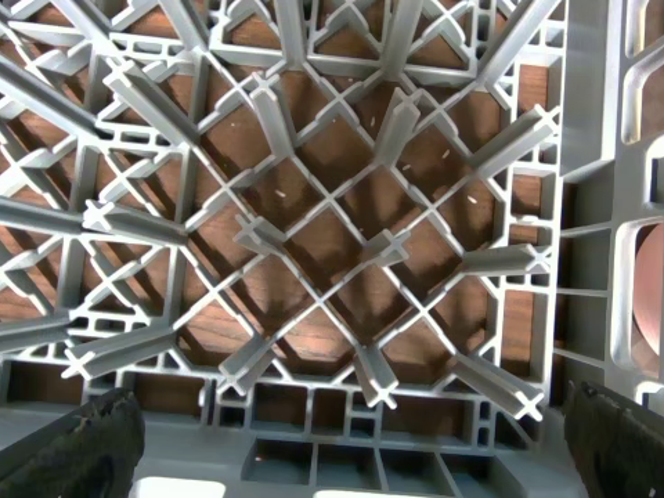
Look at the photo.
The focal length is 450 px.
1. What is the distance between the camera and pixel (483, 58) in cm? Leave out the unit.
23.7
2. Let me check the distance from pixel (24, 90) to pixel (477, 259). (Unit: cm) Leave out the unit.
21.2
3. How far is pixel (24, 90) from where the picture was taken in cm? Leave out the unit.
18.8
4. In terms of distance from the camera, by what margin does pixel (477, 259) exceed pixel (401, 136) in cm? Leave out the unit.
3.0
